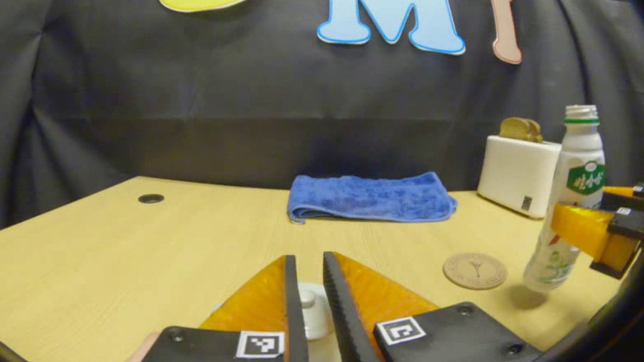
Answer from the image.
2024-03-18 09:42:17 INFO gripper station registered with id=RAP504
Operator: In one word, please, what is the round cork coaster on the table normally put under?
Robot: Drinks
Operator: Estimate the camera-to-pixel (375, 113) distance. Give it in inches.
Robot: 22.0 inches
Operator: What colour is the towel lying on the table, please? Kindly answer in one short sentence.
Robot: The towel is blue.
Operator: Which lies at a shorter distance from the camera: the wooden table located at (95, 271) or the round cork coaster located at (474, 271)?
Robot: the wooden table
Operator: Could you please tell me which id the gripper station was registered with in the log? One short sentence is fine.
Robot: The gripper station was registered with the id RAP504.
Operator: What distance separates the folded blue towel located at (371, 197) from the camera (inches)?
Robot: 20.2 inches
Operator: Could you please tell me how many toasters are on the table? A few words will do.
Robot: Just one toaster
